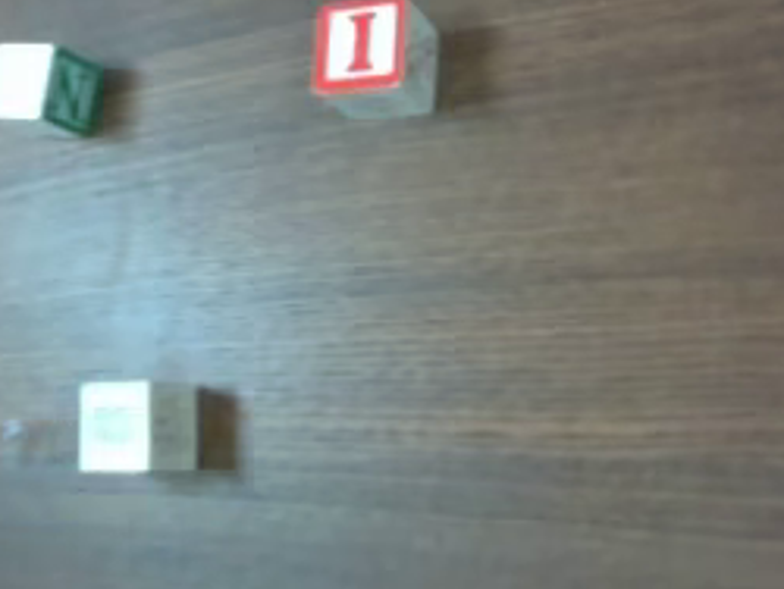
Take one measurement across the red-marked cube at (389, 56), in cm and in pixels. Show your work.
True size ≈ 3.9 cm
Edge pixels: (315, 56), (437, 56)
Apparent size = 437 - 315 = 122 px
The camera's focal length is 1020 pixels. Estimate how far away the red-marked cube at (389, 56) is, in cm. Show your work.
Depth = focal length × true size / apparent size = 1020 × 3.9 / 122 = 32.6 cm
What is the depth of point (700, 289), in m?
0.28
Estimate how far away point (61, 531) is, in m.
0.39
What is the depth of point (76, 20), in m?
0.42
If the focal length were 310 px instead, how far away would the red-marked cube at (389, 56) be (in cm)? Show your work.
Depth = focal length × true size / apparent size = 310 × 3.9 / 122 = 9.9 cm
